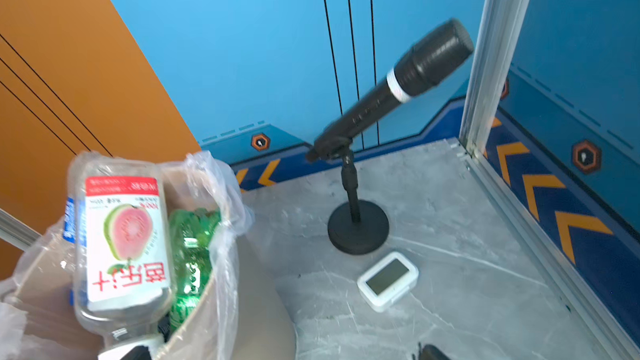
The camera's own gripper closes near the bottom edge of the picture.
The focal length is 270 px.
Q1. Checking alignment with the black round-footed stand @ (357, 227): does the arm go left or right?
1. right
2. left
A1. 1. right

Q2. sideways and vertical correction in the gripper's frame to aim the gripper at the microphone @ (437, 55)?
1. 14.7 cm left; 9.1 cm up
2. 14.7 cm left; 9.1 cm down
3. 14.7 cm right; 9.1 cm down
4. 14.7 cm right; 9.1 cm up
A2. 4. 14.7 cm right; 9.1 cm up

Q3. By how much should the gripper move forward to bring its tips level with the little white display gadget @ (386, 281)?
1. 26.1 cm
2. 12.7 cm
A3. 1. 26.1 cm

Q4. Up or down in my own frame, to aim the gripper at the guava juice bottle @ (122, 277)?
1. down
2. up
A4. 1. down

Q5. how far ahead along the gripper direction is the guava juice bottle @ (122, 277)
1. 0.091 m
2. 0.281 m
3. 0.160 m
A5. 1. 0.091 m

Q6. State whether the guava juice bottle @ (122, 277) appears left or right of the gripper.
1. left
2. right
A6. 1. left

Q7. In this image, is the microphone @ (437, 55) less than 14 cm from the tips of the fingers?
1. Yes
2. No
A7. 2. No

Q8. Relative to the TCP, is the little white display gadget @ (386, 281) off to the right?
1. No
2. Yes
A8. 2. Yes

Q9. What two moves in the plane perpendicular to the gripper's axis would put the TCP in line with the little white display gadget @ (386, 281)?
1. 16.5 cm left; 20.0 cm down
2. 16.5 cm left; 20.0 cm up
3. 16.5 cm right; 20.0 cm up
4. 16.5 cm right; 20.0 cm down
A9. 4. 16.5 cm right; 20.0 cm down

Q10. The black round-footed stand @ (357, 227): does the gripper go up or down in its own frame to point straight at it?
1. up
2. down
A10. 2. down

